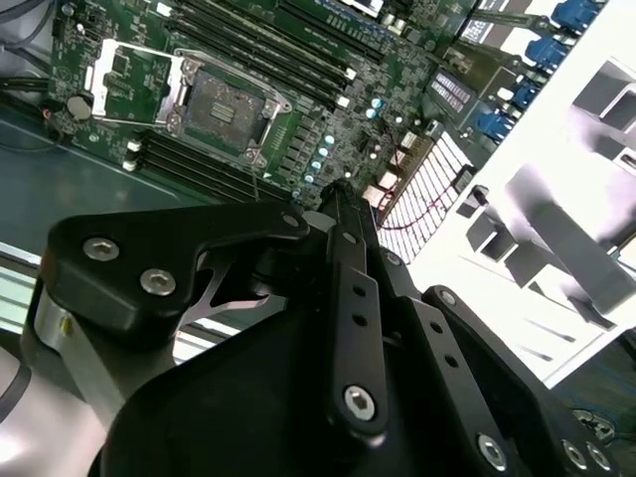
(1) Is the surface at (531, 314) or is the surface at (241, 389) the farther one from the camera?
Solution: The farther one is the surface at (531, 314).
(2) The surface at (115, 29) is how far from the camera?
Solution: Close to 30.8 cm.
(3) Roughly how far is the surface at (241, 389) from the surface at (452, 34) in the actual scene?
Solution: That's roughly 31.6 cm.
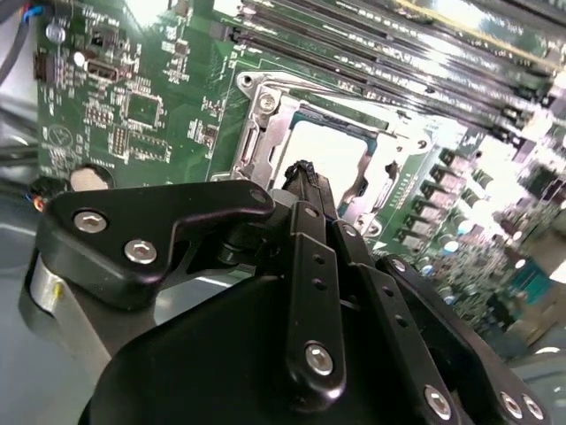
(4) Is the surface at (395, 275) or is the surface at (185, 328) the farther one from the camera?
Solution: The farther one is the surface at (395, 275).
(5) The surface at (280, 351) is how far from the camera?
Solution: Close to 6.6 cm.
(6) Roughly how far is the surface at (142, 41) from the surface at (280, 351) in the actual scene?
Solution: That's roughly 15.6 cm.
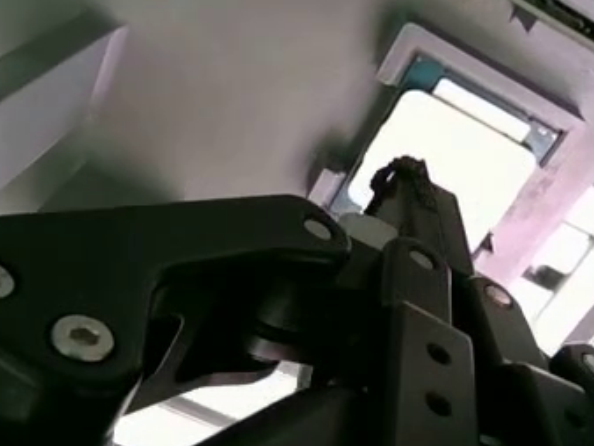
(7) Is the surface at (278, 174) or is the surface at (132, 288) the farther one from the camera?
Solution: The farther one is the surface at (278, 174).
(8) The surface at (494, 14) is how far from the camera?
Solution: Close to 18.6 cm.
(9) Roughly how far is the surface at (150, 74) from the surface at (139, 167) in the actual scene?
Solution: That's roughly 3.1 cm.
